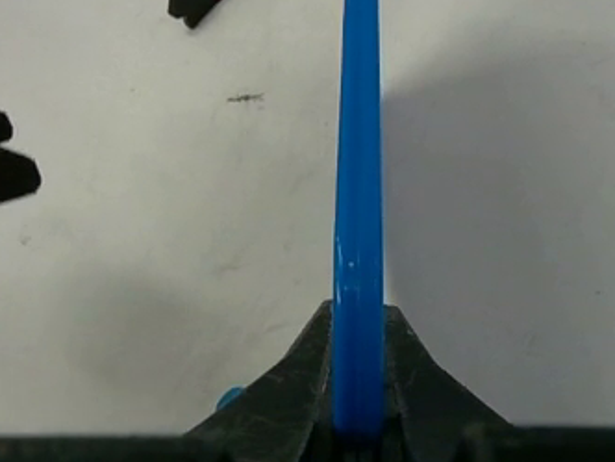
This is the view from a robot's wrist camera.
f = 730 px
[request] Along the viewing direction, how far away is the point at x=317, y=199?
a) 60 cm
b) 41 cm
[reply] b) 41 cm
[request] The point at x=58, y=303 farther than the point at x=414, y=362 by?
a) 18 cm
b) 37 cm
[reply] b) 37 cm
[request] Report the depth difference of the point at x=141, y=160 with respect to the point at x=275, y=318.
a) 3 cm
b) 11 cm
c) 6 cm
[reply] b) 11 cm
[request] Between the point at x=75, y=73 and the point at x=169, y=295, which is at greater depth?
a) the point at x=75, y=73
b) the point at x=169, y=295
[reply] a) the point at x=75, y=73
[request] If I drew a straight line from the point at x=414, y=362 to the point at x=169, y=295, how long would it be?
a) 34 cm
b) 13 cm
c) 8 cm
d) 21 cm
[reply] a) 34 cm
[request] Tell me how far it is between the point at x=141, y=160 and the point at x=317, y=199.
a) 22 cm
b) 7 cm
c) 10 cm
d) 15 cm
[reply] d) 15 cm
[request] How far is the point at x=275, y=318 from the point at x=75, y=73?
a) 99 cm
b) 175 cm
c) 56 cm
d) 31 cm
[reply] d) 31 cm
